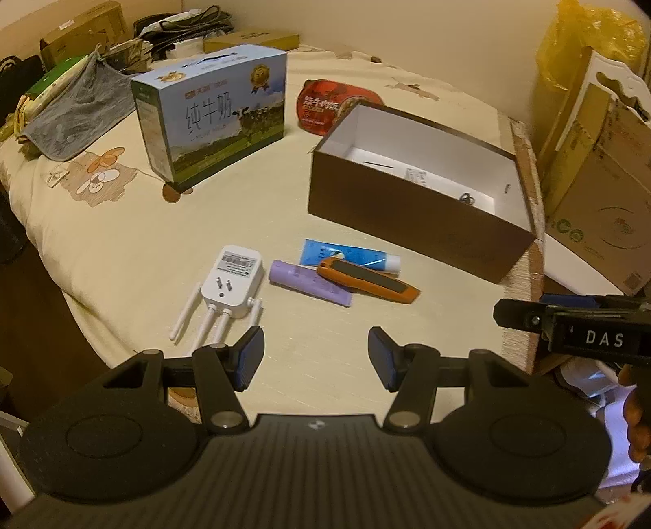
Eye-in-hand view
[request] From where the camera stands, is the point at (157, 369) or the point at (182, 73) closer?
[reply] Should be the point at (157, 369).
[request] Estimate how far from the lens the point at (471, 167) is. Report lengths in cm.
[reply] About 54.2cm.
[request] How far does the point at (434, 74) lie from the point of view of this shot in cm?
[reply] Maybe 102.9cm.
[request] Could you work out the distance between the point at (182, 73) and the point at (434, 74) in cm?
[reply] About 107.0cm, straight-line.
